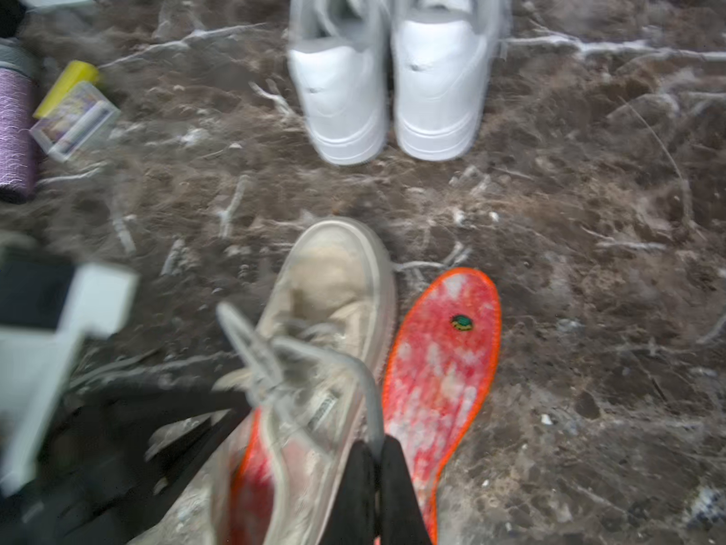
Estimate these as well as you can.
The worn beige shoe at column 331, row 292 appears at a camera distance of 0.235 meters.
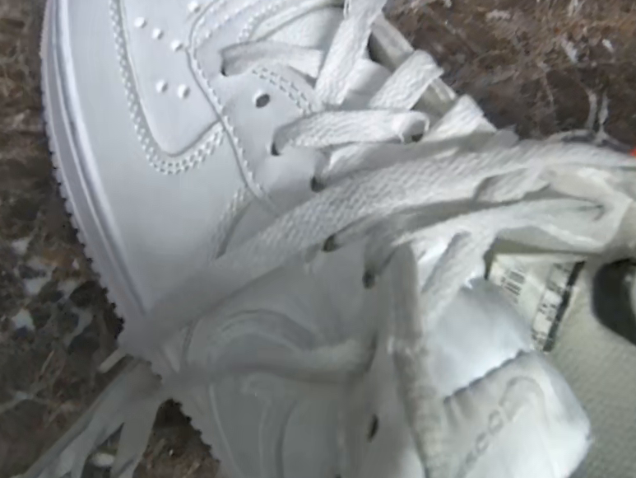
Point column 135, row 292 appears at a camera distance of 0.145 meters.
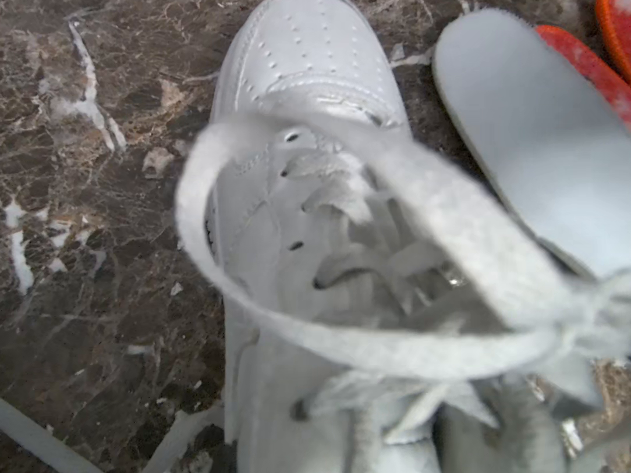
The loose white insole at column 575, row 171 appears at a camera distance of 0.241 meters.
